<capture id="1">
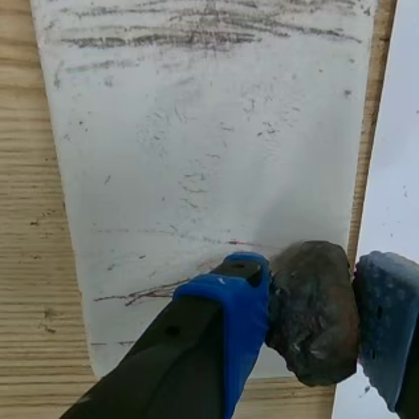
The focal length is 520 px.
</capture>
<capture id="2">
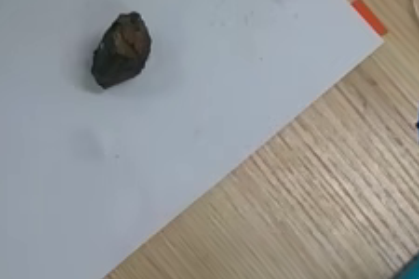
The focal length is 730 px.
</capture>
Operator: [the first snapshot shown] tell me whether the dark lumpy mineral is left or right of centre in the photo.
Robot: right
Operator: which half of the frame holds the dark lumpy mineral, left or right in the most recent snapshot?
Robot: left
